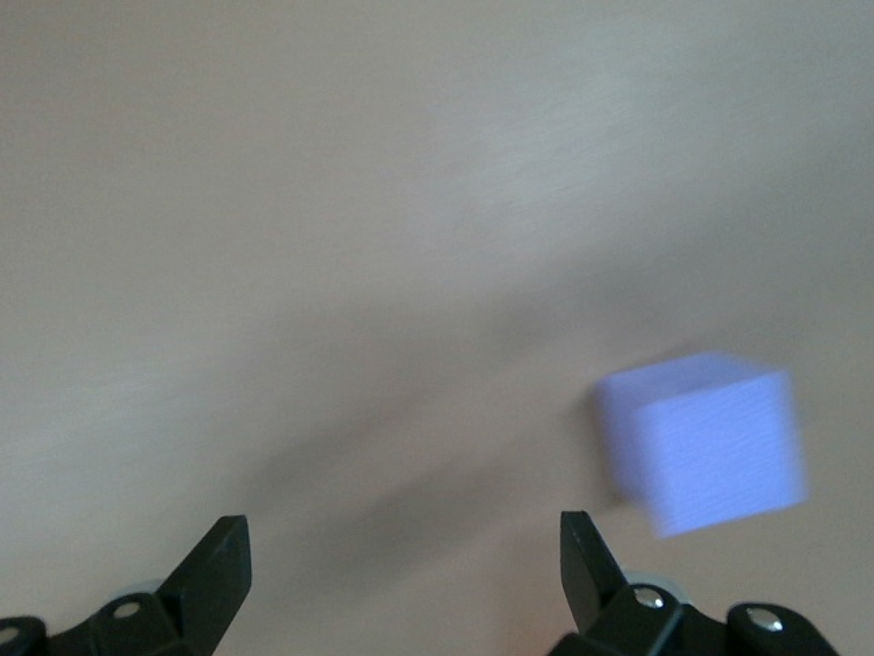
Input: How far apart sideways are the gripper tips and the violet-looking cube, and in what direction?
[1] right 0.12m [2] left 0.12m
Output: [1]
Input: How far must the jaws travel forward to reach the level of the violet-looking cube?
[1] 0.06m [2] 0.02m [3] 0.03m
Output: [1]
